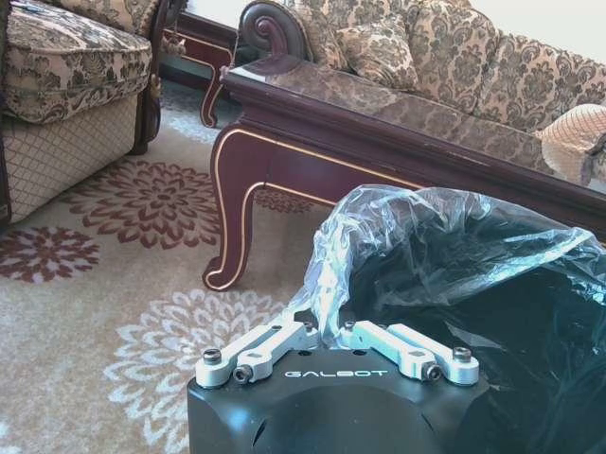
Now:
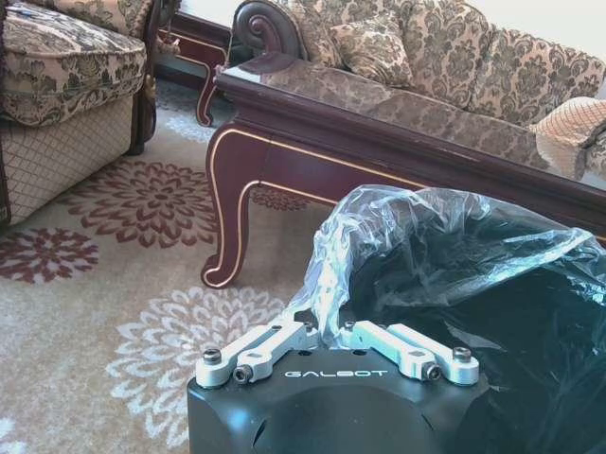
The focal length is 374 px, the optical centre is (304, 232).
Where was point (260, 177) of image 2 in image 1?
[266, 178]
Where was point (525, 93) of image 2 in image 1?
[532, 99]
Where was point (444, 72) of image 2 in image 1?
[450, 77]
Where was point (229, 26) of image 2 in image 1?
[235, 27]
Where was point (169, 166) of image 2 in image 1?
[173, 167]
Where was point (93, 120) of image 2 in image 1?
[96, 118]
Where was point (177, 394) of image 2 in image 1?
[176, 400]
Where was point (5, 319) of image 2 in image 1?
[2, 319]
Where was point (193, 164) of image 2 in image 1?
[197, 164]
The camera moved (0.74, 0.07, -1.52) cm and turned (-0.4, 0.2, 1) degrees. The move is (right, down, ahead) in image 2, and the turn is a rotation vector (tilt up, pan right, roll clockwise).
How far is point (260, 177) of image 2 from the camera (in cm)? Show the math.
In image 1: (266, 178)
Lens distortion: small
With the camera's turn undone = (266, 178) rotated by (0.4, -0.2, -1) degrees = (264, 176)
Disparity in x = 264 − 260 = 4 px, too small to triangulate
Depth by eye ≈ 78.8 cm
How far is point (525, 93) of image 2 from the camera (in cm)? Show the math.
In image 1: (532, 99)
Lens distortion: small
With the camera's turn undone = (532, 99) rotated by (0.4, -0.2, -1) degrees = (528, 92)
Disparity in x = 528 − 525 = 3 px, too small to triangulate
Depth by eye ≈ 224.8 cm
